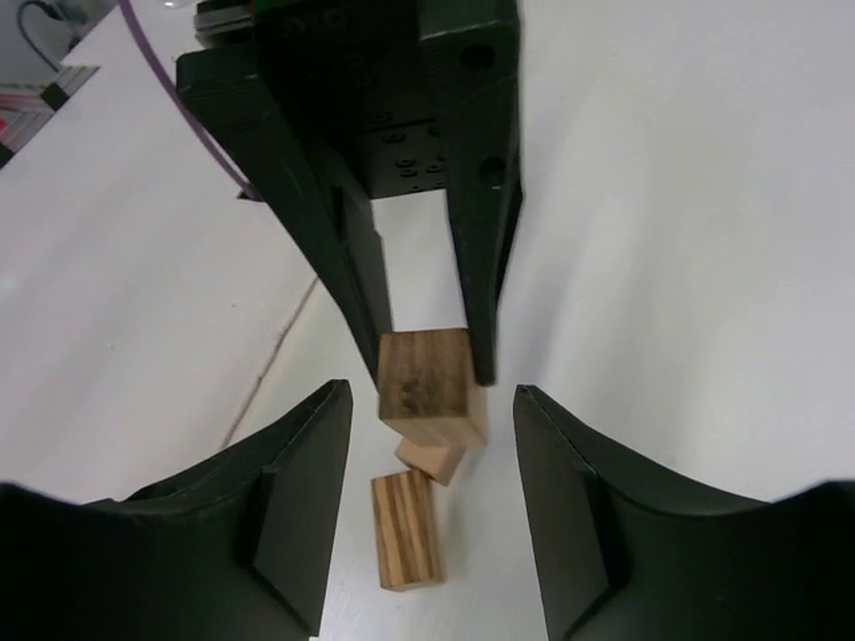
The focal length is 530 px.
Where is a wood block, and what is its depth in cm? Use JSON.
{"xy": [410, 564], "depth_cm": 27.6}
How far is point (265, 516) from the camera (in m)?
0.082
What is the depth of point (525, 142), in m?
0.456
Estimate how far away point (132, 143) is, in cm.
60.3
